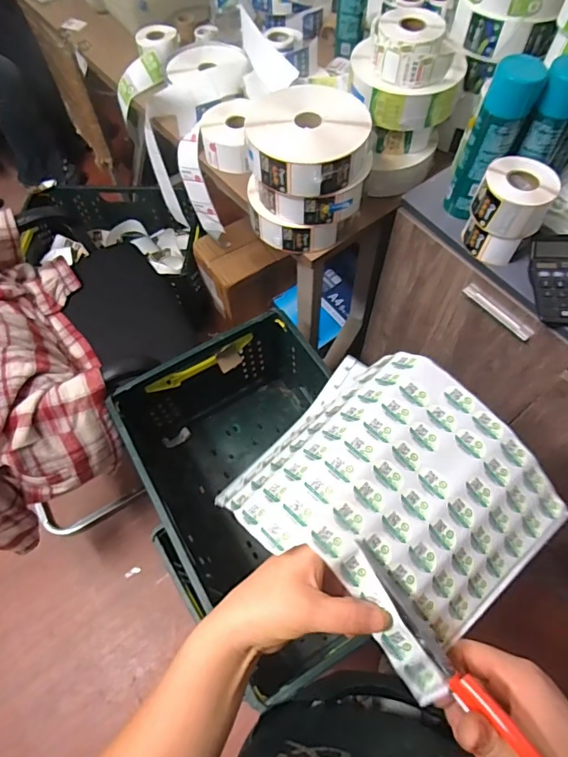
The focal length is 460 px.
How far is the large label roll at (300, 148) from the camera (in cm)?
73.0
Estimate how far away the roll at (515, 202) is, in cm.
68.7
